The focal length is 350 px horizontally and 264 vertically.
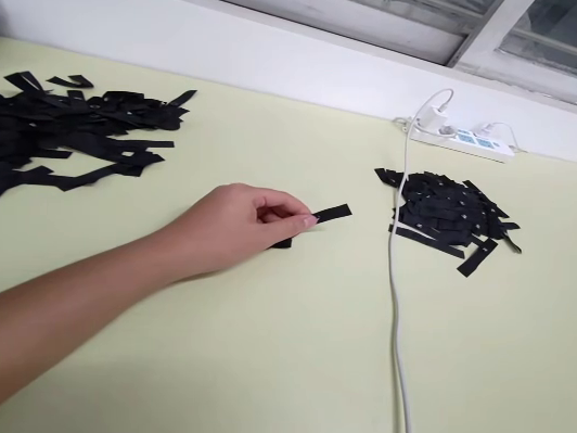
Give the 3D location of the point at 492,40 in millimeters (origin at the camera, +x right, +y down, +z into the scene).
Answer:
(368, -417, 499)

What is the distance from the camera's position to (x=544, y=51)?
724 millimetres

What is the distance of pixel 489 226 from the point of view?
0.44 meters

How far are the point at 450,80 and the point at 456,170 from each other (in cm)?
24.1

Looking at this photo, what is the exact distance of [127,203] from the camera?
1.200 feet

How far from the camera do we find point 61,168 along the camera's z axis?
0.37 m

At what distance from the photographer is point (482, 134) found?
60.3 centimetres

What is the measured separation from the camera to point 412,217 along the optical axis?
0.42m

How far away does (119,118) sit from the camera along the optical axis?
43.0cm

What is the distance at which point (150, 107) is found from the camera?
18.21 inches

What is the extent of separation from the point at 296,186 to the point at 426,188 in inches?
6.91

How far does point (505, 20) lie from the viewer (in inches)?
17.90

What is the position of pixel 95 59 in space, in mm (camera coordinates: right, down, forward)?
(-289, -316, 537)

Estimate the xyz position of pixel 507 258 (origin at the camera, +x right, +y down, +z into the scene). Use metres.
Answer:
(0.268, 0.072, 0.409)

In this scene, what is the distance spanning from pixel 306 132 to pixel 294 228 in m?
0.27
